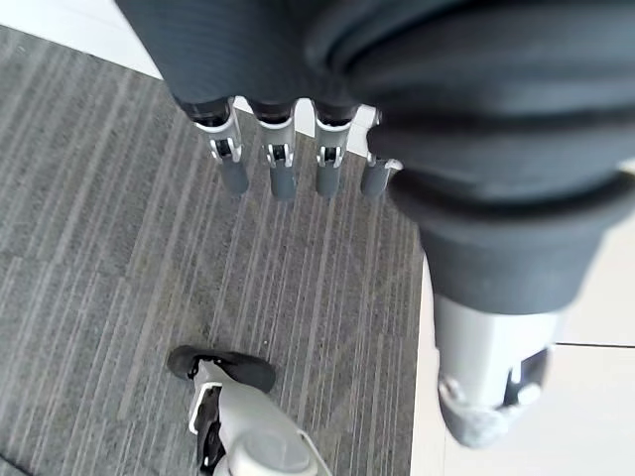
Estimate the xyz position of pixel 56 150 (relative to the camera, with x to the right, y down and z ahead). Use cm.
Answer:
(-46.9, -18.4, 53.4)

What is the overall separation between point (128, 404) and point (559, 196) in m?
0.63

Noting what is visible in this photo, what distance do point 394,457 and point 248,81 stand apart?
74.8 cm

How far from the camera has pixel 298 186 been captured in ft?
2.27

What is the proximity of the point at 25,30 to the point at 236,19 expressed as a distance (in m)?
0.82

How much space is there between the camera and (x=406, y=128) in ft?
0.17

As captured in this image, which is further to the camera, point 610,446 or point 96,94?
point 96,94

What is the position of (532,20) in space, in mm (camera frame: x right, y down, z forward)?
(24, -28, 36)

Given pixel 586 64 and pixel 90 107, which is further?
pixel 90 107

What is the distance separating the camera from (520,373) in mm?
58

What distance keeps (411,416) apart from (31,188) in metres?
0.83

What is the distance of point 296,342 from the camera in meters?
0.62

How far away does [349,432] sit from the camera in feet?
2.03

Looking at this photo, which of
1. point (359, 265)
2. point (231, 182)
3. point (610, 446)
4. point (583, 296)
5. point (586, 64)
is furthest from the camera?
point (359, 265)

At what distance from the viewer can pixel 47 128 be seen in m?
0.53

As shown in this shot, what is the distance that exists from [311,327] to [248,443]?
1.334 feet

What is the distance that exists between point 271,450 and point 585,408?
40.1cm

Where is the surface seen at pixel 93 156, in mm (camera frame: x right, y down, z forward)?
(-416, -180, 553)

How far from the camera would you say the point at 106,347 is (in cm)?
50.9

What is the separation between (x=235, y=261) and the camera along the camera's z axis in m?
0.61

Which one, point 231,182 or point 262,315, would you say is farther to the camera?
point 262,315

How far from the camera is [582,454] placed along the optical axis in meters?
0.38

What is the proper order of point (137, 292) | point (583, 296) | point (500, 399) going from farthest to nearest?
point (137, 292)
point (583, 296)
point (500, 399)
